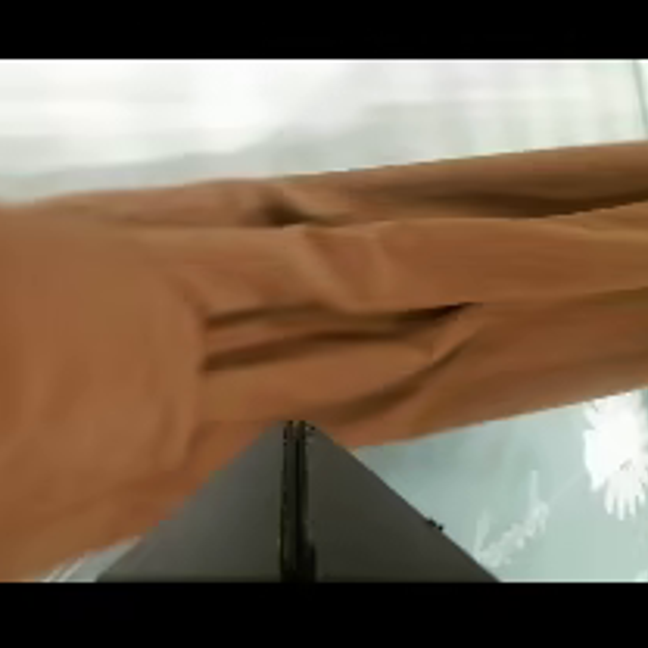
At what distance from the camera does pixel (129,188) appear?
1) 8.5 inches
2) 13.6 inches
2
How far off is pixel (471,462) from pixel (129,188)?
1) 5.5 inches
2) 10.8 inches
2
Would you say pixel (51,559) is behind pixel (471,462), depth-wise, from the camera's view?
1) Yes
2) No
2
Does pixel (35,509) fall at a range of less than 20 inches from the camera?
1) No
2) Yes
2
Which of these two is further from the camera: pixel (484,129), pixel (269,191)?
1) pixel (484,129)
2) pixel (269,191)
1
How far does pixel (403,119) lie from the point of view of this shot?
1) 19.1 inches
2) 9.6 inches
1
Let me check the distance from pixel (484,129) to pixel (269,191).
1) 9.0 inches
2) 19.7 inches
3) 43.3 inches
1
